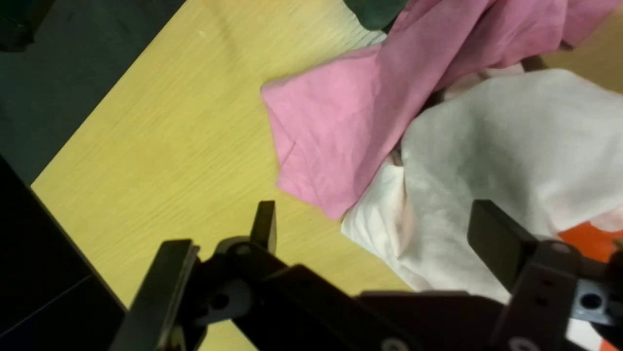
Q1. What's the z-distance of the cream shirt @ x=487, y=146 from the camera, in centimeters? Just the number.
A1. 18.3

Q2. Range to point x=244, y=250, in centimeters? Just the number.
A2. 11.3

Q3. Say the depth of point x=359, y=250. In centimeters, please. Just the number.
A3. 35.4

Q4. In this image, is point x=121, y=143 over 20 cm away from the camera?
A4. yes

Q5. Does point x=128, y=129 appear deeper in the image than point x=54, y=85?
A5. no

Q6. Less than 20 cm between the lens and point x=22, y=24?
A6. no

